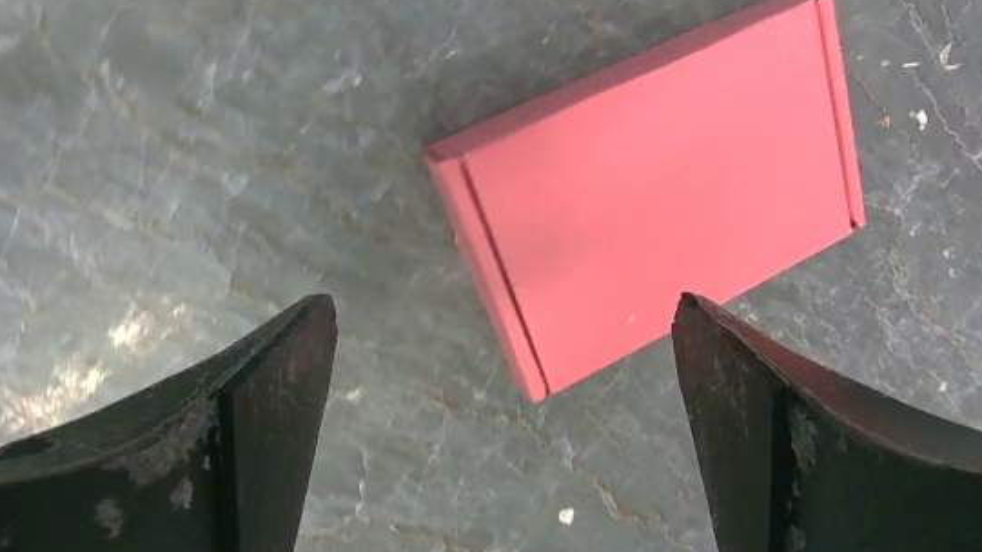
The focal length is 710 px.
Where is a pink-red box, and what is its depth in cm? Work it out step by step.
Position in the image: (690, 167)
Endpoints: (620, 64), (723, 302)
Size in pixels = √((723 − 620)² + (302 − 64)²) = 259 px
Actual size ≈ 8.1 cm
Distance from the camera = focal length × actual size / size in pixels = 710 × 8.1 / 259 = 22.2 cm
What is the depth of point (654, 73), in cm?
19.6
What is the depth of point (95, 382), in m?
0.189
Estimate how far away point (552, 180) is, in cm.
19.4
